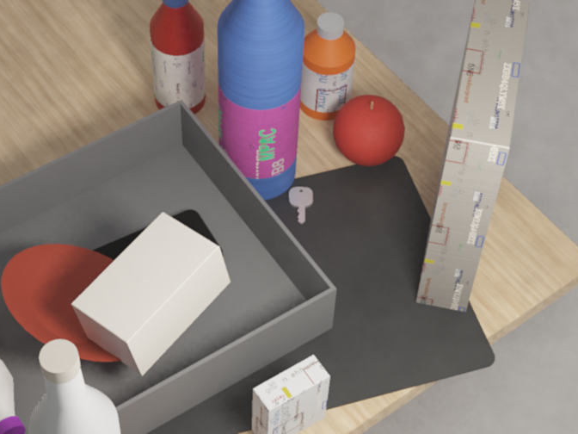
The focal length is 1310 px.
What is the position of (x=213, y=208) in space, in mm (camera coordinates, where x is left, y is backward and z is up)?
(84, -1465, 9)

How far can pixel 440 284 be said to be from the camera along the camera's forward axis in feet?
4.489

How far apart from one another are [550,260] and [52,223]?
0.551 m

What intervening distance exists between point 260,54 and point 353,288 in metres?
0.284

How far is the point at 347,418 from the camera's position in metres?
1.322

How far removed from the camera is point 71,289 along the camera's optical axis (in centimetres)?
136.0

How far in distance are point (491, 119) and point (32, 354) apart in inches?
20.75

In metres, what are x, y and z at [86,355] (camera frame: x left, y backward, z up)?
(0.198, -1.275, -0.135)

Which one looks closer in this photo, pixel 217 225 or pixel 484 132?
pixel 484 132

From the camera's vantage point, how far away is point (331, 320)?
4.491 ft

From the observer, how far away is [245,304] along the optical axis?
54.81 inches

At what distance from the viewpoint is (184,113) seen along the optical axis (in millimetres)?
1463

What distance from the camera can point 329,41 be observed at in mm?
1470

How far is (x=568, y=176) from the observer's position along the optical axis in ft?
7.738

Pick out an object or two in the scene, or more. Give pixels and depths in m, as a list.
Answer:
- bottle [327, 68]: 1.481 m
- box [151, 293]: 1.258 m

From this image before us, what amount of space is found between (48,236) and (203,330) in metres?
0.210

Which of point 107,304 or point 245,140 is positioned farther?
point 245,140
